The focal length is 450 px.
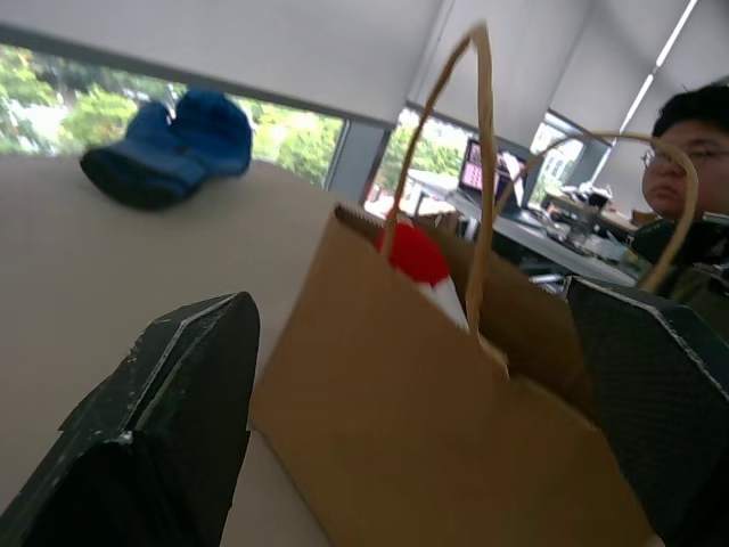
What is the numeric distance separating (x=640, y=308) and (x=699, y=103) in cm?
102.9

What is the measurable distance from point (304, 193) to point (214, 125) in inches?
8.14

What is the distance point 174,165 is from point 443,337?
0.502 m

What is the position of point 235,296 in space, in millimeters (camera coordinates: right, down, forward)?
(-26, 5, 90)

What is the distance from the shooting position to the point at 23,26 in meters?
0.595

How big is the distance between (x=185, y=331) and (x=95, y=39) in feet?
2.603

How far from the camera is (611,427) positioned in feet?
0.275

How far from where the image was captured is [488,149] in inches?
6.77

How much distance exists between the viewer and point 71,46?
64.9 centimetres

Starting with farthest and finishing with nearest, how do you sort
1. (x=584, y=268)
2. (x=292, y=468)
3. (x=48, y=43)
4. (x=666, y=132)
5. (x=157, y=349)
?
1. (x=584, y=268)
2. (x=666, y=132)
3. (x=48, y=43)
4. (x=292, y=468)
5. (x=157, y=349)

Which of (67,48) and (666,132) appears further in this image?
(666,132)

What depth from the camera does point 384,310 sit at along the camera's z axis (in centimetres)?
22.0

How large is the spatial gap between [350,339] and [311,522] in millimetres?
108

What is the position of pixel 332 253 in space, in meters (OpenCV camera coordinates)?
(-0.018, -0.010, 0.244)

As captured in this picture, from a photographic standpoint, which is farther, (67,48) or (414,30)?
(414,30)

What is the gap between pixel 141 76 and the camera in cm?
75.4

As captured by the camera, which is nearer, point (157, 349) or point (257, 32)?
point (157, 349)

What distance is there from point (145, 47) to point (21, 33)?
0.581ft

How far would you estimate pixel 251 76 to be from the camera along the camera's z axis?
0.918 metres

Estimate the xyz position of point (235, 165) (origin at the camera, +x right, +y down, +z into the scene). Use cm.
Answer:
(-21.3, -17.7, 74.2)

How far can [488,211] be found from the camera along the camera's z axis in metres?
0.174

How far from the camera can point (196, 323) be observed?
0.074m

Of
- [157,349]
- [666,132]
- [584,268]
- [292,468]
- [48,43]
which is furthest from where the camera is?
[584,268]
